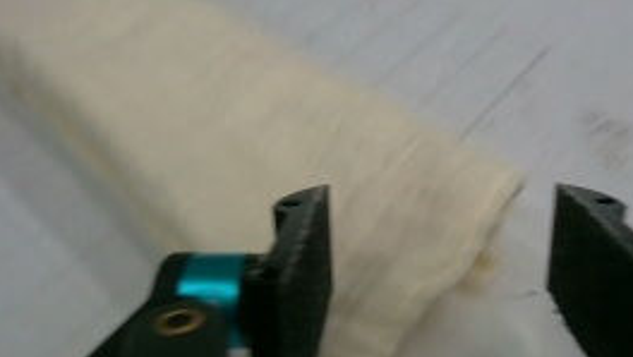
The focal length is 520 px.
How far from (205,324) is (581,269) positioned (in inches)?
2.35

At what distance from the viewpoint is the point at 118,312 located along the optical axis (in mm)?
142

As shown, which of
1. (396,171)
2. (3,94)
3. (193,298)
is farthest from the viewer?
(3,94)

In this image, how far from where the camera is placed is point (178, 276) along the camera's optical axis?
0.262 feet

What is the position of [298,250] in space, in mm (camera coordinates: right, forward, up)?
(-2, 76, -10)

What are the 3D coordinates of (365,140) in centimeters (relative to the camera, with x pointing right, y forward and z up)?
(1.1, 11.0, 0.8)

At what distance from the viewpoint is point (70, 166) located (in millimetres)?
181

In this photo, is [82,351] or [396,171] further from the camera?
[82,351]

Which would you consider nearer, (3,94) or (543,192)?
(543,192)

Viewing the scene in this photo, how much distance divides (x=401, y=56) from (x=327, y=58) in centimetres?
2.8

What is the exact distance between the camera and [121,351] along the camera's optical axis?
0.065 meters

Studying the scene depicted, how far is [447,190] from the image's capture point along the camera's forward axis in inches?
3.75

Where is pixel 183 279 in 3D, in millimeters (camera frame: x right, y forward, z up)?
(-19, 79, -15)

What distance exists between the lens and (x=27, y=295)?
15.0 cm

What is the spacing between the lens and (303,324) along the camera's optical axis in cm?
7.6

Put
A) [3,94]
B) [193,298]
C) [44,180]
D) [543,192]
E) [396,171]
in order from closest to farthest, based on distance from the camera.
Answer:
[193,298]
[396,171]
[543,192]
[44,180]
[3,94]

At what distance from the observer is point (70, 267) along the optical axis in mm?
154

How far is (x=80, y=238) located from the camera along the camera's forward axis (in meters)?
0.161

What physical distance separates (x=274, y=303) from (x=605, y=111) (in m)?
0.143

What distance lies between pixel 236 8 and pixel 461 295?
0.531 feet

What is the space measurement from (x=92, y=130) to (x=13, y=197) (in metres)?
0.035

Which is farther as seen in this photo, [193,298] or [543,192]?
[543,192]

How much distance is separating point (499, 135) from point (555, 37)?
58 mm
